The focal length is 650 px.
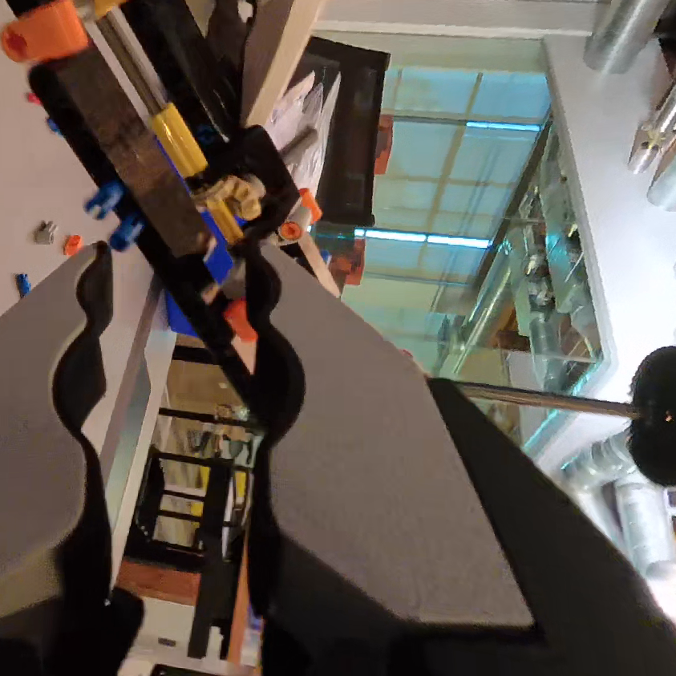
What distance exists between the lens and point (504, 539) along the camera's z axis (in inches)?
3.09

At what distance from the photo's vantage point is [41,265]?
34.0cm

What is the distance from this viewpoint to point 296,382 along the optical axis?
0.096m

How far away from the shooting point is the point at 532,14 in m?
5.230

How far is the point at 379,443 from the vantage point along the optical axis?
8.7cm
